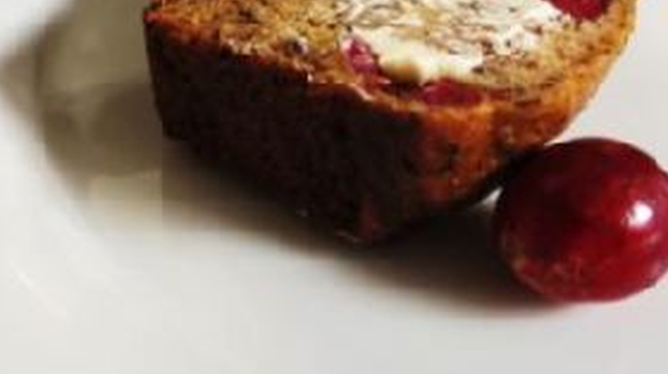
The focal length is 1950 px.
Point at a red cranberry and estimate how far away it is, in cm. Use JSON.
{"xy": [590, 220], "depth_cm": 25.3}
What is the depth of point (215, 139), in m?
0.283
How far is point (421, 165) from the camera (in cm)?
26.4
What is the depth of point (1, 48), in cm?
30.6
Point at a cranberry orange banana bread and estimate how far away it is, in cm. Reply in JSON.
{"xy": [335, 84], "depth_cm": 26.9}
